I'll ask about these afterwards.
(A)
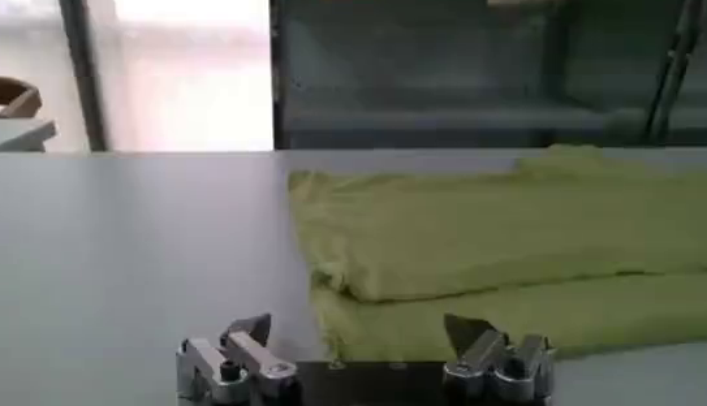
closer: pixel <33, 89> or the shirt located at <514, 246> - the shirt located at <514, 246>
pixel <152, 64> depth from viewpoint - 1519 mm
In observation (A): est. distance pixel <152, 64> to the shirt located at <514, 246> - 1550 mm
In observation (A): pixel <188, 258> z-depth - 296 mm
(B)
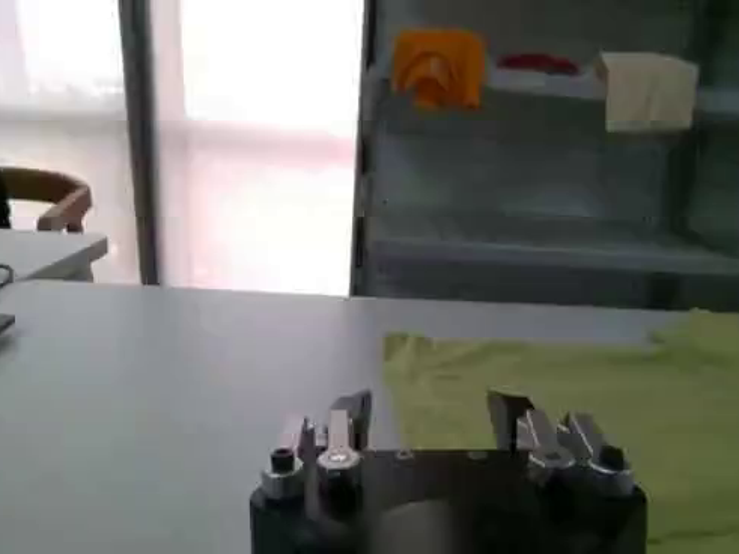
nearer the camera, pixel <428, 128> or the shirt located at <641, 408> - the shirt located at <641, 408>
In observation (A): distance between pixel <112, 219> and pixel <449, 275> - 274 mm
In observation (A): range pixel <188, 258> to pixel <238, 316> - 81 mm
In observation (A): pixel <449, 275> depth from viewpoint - 288 mm
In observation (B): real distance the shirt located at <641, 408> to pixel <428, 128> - 1130 mm
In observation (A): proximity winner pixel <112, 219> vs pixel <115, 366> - pixel <115, 366>
